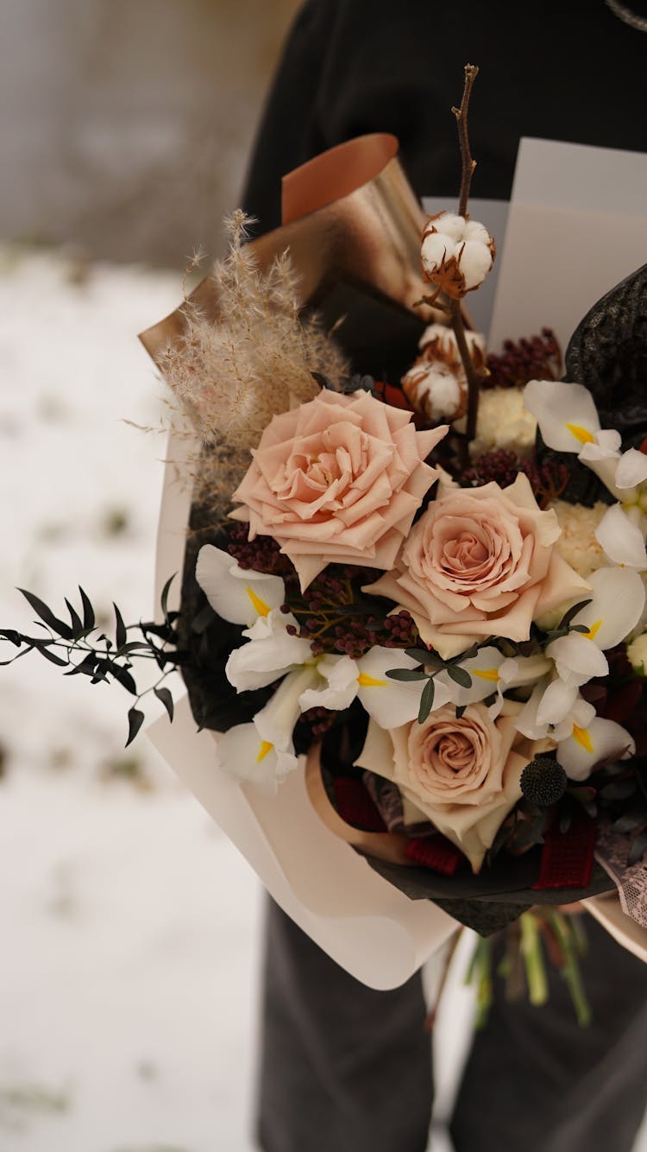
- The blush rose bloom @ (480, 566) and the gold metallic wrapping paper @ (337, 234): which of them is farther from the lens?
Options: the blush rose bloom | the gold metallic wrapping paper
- the gold metallic wrapping paper
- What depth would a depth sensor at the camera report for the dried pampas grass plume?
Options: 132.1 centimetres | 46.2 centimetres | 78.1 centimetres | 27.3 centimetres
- 78.1 centimetres
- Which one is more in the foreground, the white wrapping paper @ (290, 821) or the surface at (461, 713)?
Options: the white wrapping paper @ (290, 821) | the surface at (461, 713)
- the surface at (461, 713)
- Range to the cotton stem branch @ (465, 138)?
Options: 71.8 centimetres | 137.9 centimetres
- 71.8 centimetres
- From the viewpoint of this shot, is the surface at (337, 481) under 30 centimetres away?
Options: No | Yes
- No
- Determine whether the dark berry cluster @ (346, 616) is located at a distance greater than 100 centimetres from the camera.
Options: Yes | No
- No
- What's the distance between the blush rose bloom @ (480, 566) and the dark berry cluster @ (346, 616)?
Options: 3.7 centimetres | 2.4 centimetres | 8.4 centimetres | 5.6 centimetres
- 8.4 centimetres
